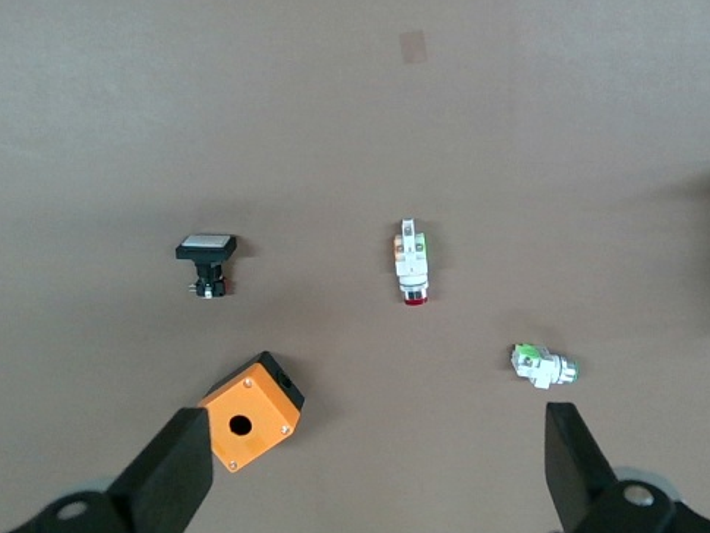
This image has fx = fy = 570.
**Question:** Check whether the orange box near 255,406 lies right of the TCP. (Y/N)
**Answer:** N

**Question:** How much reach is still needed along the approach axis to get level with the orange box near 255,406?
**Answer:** 14.1 in

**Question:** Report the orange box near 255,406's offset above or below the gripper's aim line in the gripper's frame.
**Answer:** 6.4 in down

